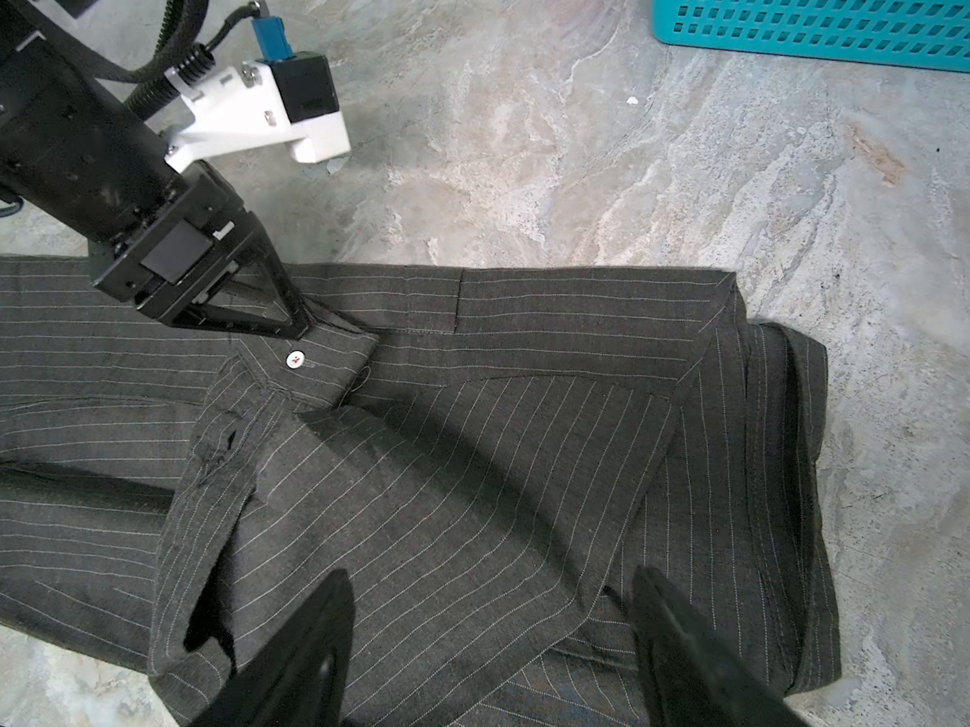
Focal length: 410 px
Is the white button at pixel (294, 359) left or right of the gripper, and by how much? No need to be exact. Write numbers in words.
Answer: Left by thirteen centimetres
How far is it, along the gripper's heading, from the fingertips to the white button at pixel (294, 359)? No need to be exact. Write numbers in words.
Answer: Nineteen centimetres
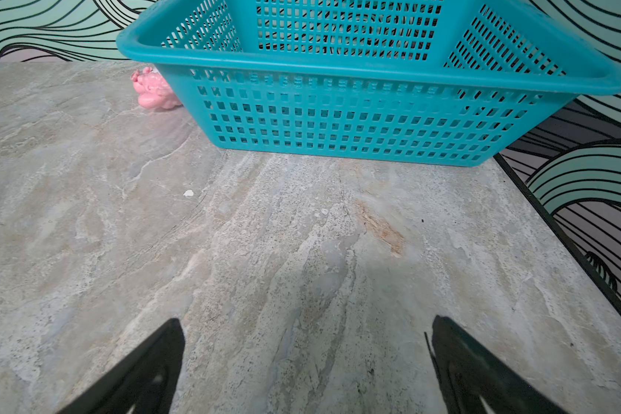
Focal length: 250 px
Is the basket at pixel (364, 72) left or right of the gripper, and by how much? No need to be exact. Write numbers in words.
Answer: Right by four centimetres
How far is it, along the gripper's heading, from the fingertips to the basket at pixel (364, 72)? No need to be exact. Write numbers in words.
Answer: Eleven centimetres
